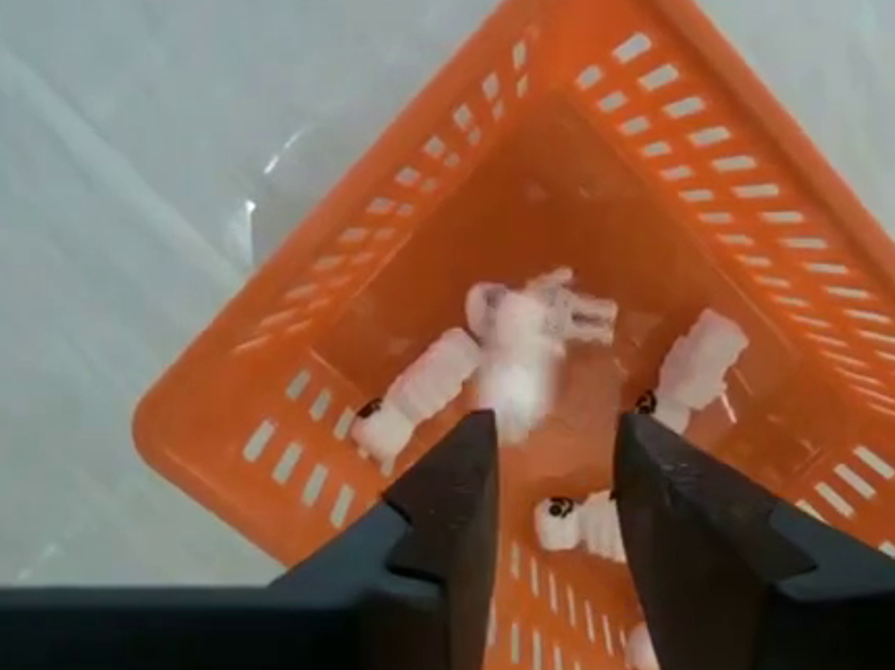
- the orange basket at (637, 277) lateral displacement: Right 2.1 centimeters.
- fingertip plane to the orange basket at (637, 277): 6.4 centimeters.
